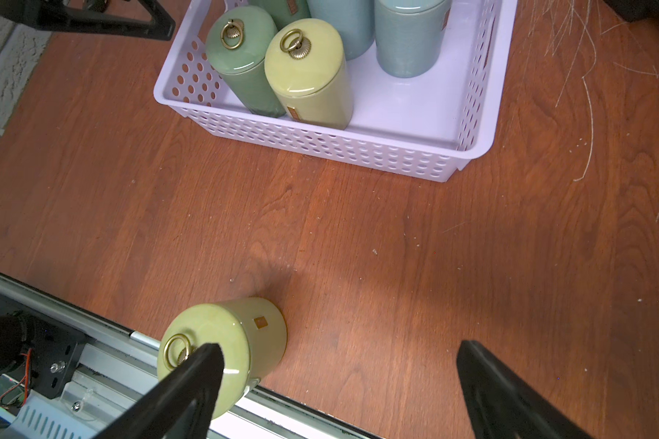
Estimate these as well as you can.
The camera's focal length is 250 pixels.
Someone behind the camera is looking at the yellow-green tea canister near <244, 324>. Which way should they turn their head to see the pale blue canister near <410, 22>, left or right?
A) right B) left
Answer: A
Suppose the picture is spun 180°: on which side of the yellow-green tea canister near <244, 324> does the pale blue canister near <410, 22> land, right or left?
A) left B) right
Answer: A
